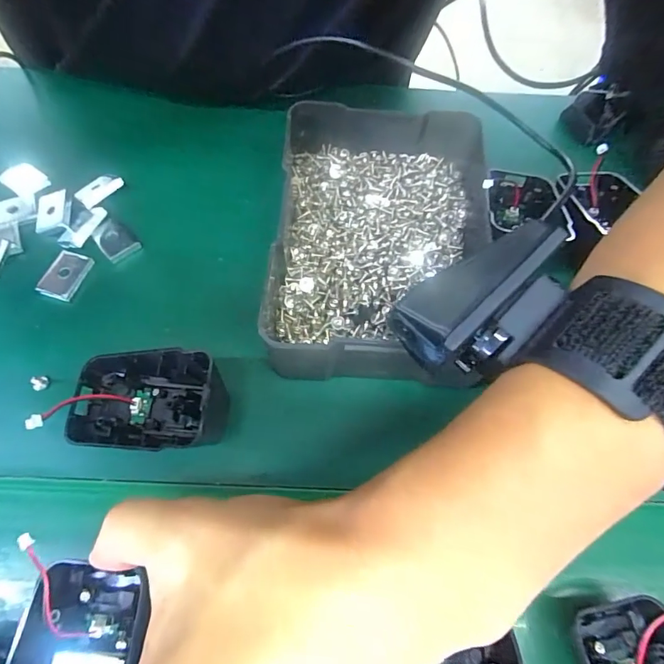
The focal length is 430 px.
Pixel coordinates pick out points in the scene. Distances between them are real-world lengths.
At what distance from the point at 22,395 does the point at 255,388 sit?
121mm

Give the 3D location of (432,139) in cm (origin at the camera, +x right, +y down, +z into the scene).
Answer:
(6.4, -12.2, 27.0)

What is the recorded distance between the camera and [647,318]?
114 mm

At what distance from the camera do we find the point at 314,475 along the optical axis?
21.1cm

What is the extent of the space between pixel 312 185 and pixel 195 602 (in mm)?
220

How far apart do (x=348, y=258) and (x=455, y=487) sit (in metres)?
0.163

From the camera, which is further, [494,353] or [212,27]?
[212,27]

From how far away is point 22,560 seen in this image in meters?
0.201

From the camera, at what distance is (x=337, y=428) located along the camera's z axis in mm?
220

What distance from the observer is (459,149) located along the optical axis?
0.272 meters

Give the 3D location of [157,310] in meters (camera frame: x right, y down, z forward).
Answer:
(-0.100, -0.012, 0.245)

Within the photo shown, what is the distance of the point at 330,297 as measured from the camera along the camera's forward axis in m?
0.239

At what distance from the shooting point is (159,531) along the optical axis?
13.5 cm

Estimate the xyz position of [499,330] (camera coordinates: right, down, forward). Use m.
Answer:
(0.057, -0.001, 0.145)

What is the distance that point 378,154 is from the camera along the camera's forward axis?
27.5cm

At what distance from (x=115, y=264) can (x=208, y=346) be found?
0.080 m

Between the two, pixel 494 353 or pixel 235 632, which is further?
pixel 494 353

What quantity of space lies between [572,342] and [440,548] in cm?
6.7

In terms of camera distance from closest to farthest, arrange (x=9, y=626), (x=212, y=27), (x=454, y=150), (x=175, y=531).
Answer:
(x=175, y=531)
(x=9, y=626)
(x=212, y=27)
(x=454, y=150)

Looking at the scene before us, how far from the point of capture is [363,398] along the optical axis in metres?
0.226

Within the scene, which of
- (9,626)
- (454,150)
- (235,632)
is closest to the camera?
(235,632)

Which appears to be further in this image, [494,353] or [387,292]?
[387,292]

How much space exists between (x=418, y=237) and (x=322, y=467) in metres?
0.140
